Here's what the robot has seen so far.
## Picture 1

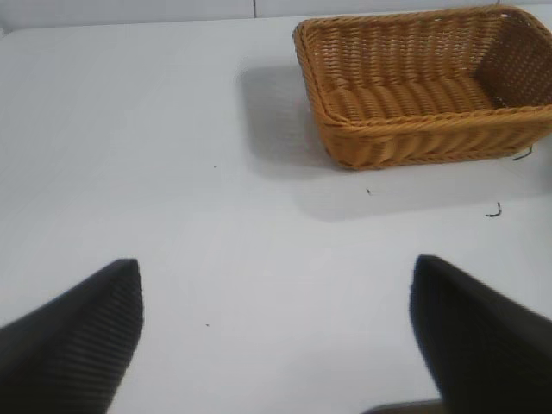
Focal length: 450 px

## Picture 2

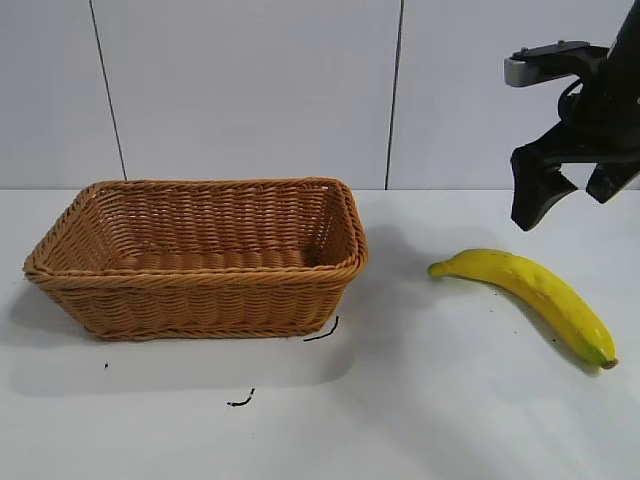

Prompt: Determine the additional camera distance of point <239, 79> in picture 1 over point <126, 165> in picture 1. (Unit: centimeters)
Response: Roughly 10.1 centimetres

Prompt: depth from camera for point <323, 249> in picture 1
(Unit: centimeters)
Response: Roughly 40.6 centimetres

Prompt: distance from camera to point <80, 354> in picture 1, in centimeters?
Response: Roughly 8.9 centimetres

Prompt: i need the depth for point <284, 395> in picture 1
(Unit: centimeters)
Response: Roughly 33.2 centimetres

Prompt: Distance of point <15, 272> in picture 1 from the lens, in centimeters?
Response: Roughly 38.6 centimetres

